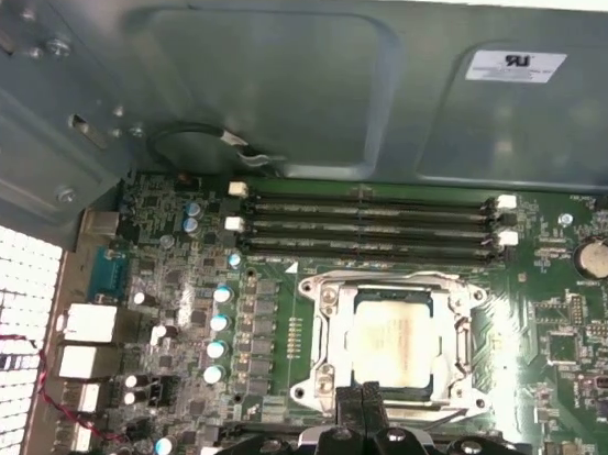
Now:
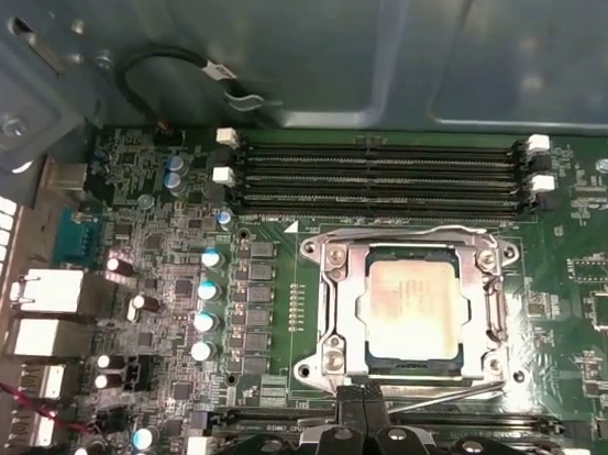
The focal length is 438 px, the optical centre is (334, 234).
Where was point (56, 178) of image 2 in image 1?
[93, 224]
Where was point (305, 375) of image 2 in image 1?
[300, 396]
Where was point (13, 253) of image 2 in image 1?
[60, 291]
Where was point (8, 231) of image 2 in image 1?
[56, 273]
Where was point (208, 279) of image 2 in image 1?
[220, 312]
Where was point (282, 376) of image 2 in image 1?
[280, 396]
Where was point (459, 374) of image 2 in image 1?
[429, 400]
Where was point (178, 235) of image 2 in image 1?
[194, 272]
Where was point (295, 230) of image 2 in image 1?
[295, 270]
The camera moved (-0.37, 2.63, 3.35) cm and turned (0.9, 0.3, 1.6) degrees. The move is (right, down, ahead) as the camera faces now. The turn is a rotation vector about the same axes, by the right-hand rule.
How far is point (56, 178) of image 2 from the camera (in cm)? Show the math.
Same point in image 1: (93, 224)
Lens distortion: small
Corrected for the turn = (93, 224) rotated by (-0.9, -0.3, -1.6) degrees = (90, 238)
Shift in y = 238 − 178 = 60 px
Pixels from centre = 238 − 234 = 4 px
Depth = (focal length × move down − pixels from centre × move ahead) / shift = (438 × 2.63 − 4 × 3.35) / 60 = (1151.94 − 13.4) / 60 = 1138.54 / 60 = 19.0 cm
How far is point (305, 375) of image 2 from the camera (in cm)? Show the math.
Same point in image 1: (300, 396)
Lens distortion: small
Corrected for the turn = (300, 396) rotated by (-0.9, -0.3, -1.6) degrees = (302, 405)
Shift in y = 405 − 375 = 30 px
Pixels from centre = 405 − 234 = 171 px
Depth = (focal length × move down − pixels from centre × move ahead) / shift = (438 × 2.63 − 171 × 3.35) / 30 = (1151.94 − 572.85) / 30 = 579.09 / 30 = 19.3 cm
